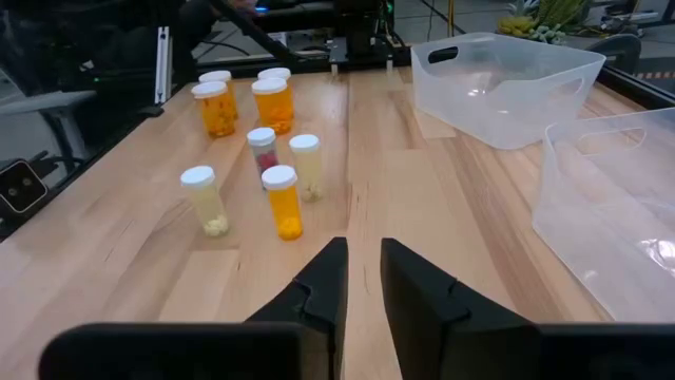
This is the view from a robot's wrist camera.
How far does the white cap seen at <280, 177> sit to either side of the jaws?
A) right by 5.3 cm
B) left by 5.3 cm
B) left by 5.3 cm

Side of the bottle seen at <197, 178> with respect to the end effector: left or right?
A) left
B) right
A) left

tcp to the white cap seen at <280, 177> along the approach axis, how far
A) 15.5 cm
B) 34.9 cm
C) 23.3 cm
A) 15.5 cm

Forward gap along the gripper's axis between gripper tips and the bottle seen at <197, 178>?
A) 16.5 cm
B) 31.8 cm
A) 16.5 cm

